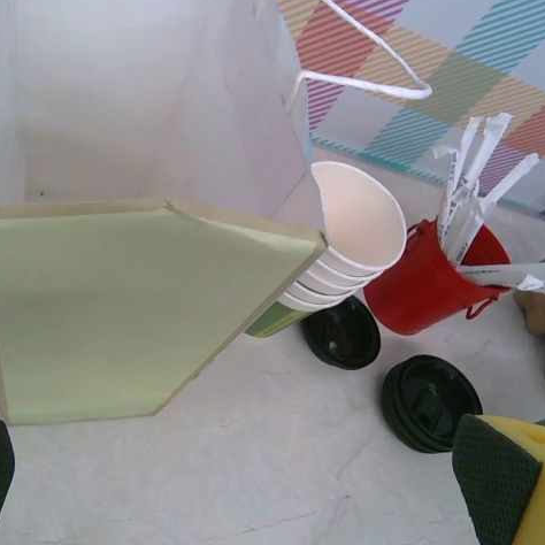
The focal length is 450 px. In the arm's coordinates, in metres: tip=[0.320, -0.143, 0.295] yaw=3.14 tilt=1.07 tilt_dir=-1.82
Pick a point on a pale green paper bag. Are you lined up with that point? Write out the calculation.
Pale green paper bag: at (109, 302)
Going straight down, the gripper lands at: (68, 520)
Gap right in the image ≈ -0.020 m (measured in the arm's xy plane; from this camera angle, the point appears right of the landing spot)
Gap up in the image ≈ 0.061 m
Image right, in the arm's axes = (cos(yaw), sin(yaw)) = (cos(3.14), sin(3.14)) = (-1.000, 0.002)
Image up, in the arm's axes = (-sin(yaw), cos(yaw)) = (-0.002, -1.000)
Move = gap right × image right + gap up × image up = -0.020 × (-1.000, 0.002) + 0.061 × (-0.002, -1.000) = (0.020, -0.061) m
New position = tip + move = (0.320, -0.143) + (0.020, -0.061) = (0.340, -0.204) m
Distance to move = √(0.020² + (-0.061)²) = 0.064 m
Lined up (within 0.02 m)? 0.064 ≥ 0.02, so no
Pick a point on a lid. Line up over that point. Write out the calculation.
Lid: at (342, 332)
Going straight down, the gripper lands at: (68, 520)
Gap right in the image ≈ 0.241 m
Gap up in the image ≈ 0.174 m
Image right, in the arm's axes = (cos(yaw), sin(yaw)) = (cos(3.14), sin(3.14)) = (-1.000, 0.002)
Image up, in the arm's axes = (-sin(yaw), cos(yaw)) = (-0.002, -1.000)
Move = gap right × image right + gap up × image up = 0.241 × (-1.000, 0.002) + 0.174 × (-0.002, -1.000) = (-0.241, -0.174) m
New position = tip + move = (0.320, -0.143) + (-0.241, -0.174) = (0.079, -0.317) m
Distance to move = √((-0.241)² + (-0.174)²) = 0.297 m
Lined up already (within 0.02 m)? 0.297 ≥ 0.02, so no
